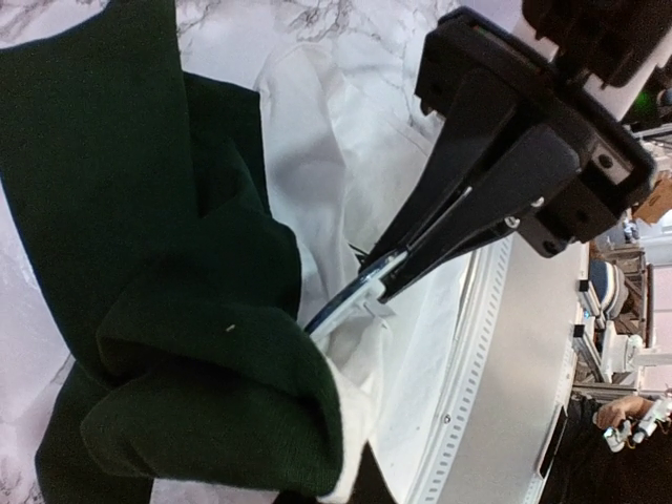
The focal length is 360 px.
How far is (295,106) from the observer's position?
20.6cm

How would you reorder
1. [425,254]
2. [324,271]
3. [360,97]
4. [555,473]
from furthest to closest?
1. [555,473]
2. [360,97]
3. [324,271]
4. [425,254]

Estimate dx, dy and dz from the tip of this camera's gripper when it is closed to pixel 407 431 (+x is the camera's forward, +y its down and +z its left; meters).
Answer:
(0.197, 0.114, -0.068)

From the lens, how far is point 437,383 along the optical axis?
31.5 cm

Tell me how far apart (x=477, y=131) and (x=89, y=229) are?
0.586 ft

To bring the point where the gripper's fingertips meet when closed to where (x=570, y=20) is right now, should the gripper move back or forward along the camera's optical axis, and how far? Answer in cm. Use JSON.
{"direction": "back", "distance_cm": 3.3}

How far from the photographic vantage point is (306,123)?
0.21 m

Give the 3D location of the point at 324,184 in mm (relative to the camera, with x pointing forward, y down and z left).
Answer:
(230, -40, 5)

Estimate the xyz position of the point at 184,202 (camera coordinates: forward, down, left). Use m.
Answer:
(0.176, -0.023, 0.078)

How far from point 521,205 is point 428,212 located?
1.13 inches

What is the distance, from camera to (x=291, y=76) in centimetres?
20.6

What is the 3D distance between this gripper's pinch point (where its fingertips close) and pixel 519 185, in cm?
9.0

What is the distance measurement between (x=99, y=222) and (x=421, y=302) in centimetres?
26.0

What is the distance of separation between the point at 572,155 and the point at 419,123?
257 mm

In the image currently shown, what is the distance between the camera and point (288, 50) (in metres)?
0.24

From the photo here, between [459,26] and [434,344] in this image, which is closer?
[459,26]

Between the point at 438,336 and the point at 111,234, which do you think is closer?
the point at 111,234

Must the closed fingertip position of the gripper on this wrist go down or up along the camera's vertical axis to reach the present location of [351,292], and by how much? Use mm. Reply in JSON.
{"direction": "up", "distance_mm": 40}

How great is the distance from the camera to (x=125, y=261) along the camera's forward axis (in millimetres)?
163

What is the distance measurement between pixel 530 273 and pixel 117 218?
534 mm

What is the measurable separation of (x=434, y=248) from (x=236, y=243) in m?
0.10

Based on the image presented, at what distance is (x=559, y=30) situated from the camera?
0.211ft

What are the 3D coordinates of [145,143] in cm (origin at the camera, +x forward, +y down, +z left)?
(16.8, -5.5, 10.0)

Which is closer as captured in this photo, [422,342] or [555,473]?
[422,342]

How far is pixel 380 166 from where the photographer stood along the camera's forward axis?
11.07 inches

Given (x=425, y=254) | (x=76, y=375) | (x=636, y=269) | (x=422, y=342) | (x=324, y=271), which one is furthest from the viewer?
(x=636, y=269)

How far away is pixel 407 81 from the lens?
1.073ft
